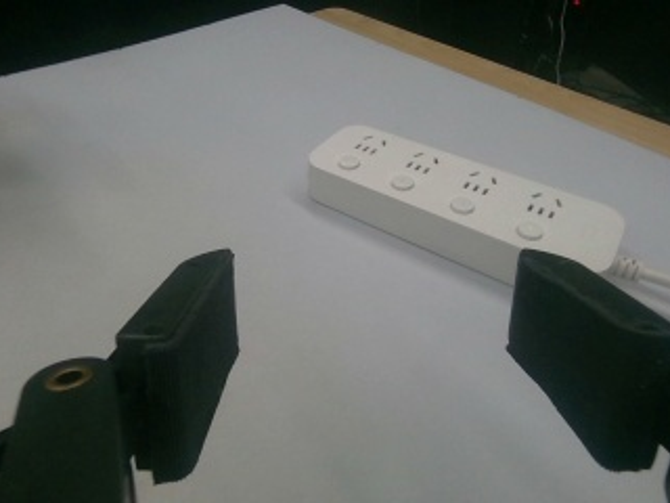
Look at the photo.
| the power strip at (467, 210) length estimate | 19.1 cm. |
